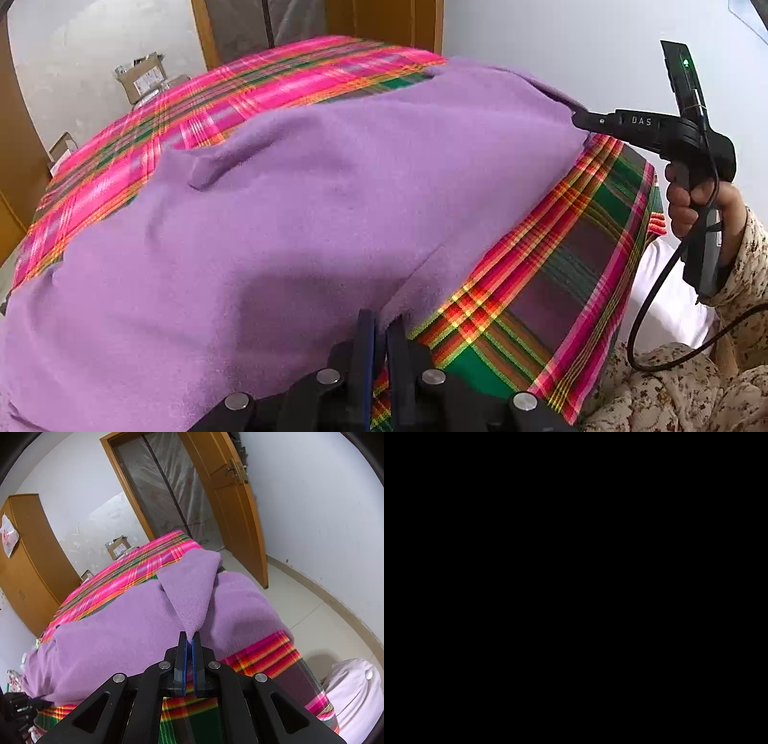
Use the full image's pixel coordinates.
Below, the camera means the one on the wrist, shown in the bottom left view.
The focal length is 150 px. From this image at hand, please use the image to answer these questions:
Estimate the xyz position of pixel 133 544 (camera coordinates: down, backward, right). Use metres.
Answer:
(-0.547, -1.402, -0.605)

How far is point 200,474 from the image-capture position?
4.191ft

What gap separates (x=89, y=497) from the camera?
3.229 ft

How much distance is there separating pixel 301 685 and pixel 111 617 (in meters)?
0.243

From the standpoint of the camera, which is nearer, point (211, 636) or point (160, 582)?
point (211, 636)

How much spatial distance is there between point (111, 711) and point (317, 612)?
1150 millimetres

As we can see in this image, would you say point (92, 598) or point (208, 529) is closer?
point (92, 598)

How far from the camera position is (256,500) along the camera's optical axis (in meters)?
1.031

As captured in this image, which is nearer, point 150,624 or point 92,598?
point 150,624

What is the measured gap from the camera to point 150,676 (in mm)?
68

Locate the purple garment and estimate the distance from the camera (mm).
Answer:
[120, 636], 168 mm

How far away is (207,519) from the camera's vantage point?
5.645 feet

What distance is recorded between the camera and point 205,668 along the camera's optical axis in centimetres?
7.9

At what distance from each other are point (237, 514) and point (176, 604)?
114.4 cm

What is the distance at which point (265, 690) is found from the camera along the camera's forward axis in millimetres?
55

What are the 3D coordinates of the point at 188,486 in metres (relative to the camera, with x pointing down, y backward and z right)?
(-1.338, -1.424, -0.031)

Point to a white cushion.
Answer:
[355,691]

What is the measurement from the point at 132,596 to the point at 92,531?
1.536 m

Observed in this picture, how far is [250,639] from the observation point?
125 millimetres

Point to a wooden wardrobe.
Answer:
[31,557]
